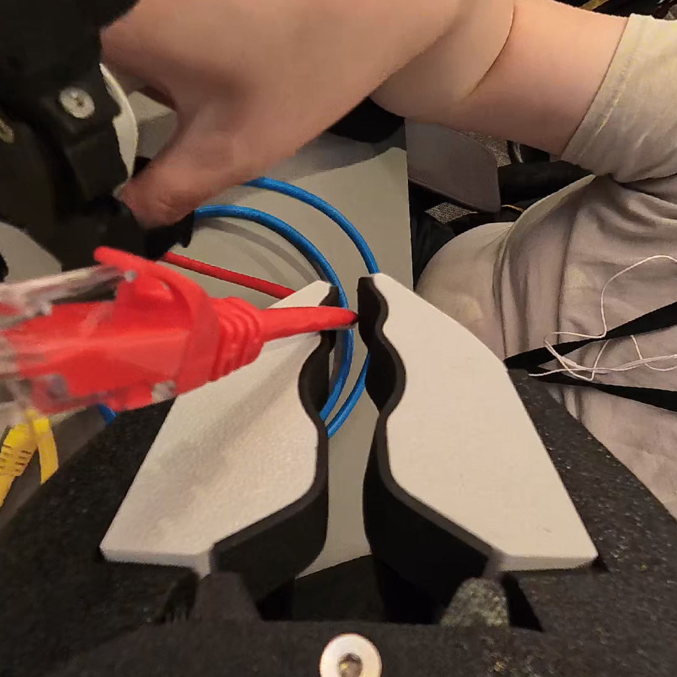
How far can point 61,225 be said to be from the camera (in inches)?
4.41

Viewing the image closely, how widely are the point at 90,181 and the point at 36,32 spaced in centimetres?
3.6

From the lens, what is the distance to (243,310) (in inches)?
2.90

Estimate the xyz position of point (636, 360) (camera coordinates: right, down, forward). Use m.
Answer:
(0.228, 0.015, 0.372)

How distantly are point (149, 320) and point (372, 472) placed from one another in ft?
0.147

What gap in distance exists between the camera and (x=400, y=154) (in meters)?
0.380

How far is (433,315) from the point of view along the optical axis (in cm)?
11.0

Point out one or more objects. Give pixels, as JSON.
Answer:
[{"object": "limp red cord", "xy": [276, 324]}]

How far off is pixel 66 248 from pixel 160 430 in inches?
2.56

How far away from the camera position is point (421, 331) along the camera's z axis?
0.105 m

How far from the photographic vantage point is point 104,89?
0.305 feet

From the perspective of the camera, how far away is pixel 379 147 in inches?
14.46

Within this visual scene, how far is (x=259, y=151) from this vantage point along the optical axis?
15.2 centimetres

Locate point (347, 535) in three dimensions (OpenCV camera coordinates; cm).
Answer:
(0.7, 12.3, 32.0)

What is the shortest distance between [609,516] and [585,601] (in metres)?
0.014
